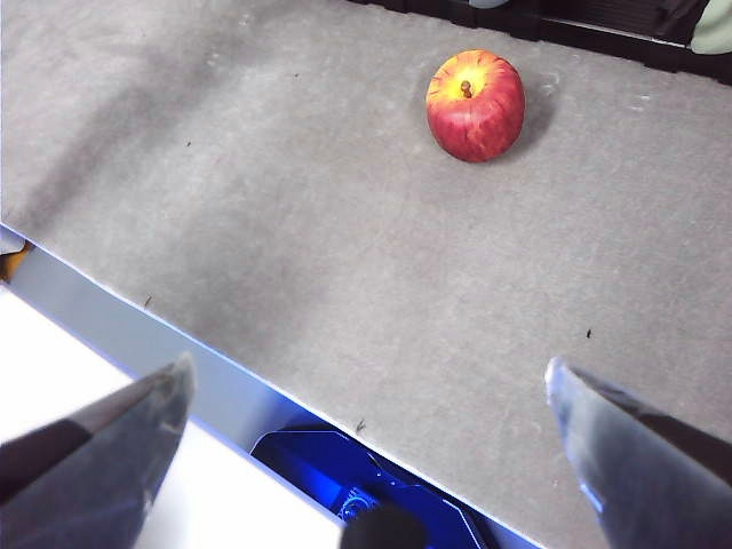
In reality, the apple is 6.8 cm wide.
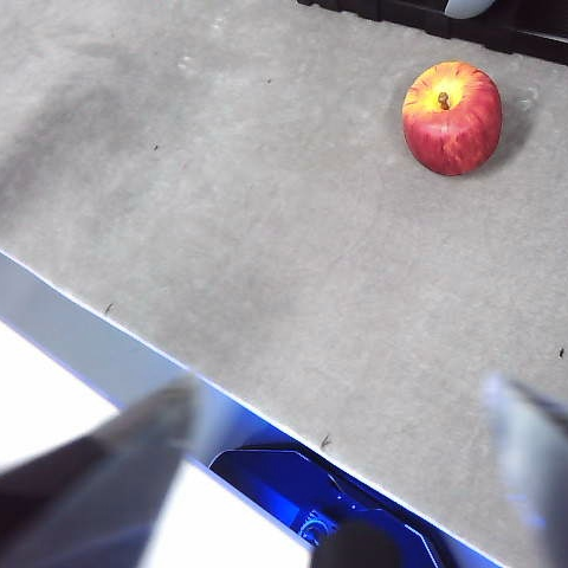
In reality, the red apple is 6.7 cm wide.
